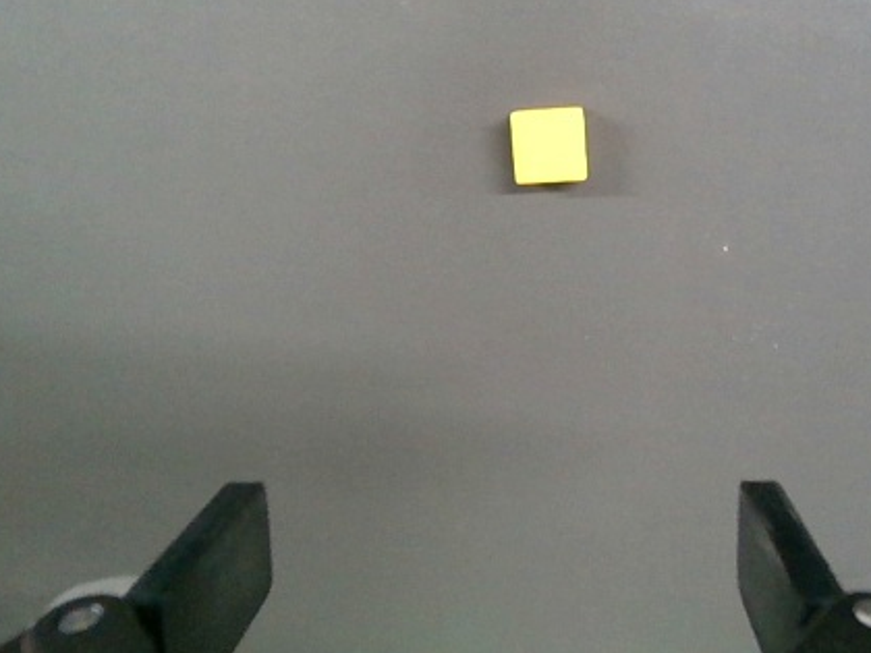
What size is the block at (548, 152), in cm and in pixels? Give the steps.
True size ~ 5.2 cm
Edge pixels: (546, 109), (551, 186)
Size in the image = sqrt((551 - 546)**2 + (186 - 109)**2) = 77 px
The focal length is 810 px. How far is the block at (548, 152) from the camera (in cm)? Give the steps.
Depth = focal length * true size / size in the image = 810 * 5.2 / 77 = 54.7 cm
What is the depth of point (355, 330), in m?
0.628
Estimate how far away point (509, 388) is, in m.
0.629
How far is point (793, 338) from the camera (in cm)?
61.2
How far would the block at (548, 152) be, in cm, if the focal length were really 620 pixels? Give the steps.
Depth = focal length * true size / size in the image = 620 * 5.2 / 77 = 41.9 cm
